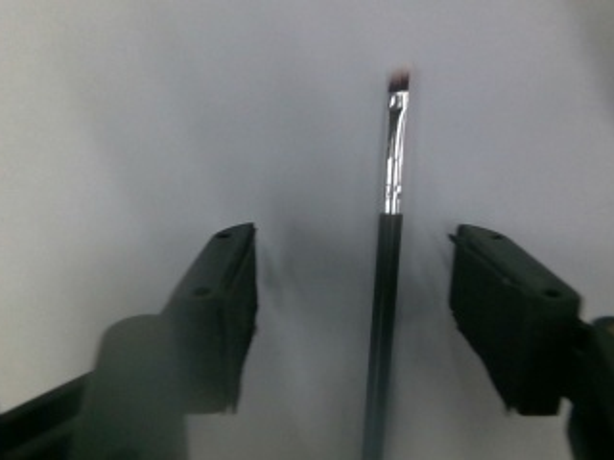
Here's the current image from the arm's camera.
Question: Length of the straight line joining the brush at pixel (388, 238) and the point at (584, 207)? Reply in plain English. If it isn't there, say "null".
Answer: I get 2.0 inches.

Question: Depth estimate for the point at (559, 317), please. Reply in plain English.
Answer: Around 2.5 inches.

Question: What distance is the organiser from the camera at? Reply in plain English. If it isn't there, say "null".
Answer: null

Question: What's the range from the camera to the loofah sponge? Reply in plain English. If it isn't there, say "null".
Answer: null

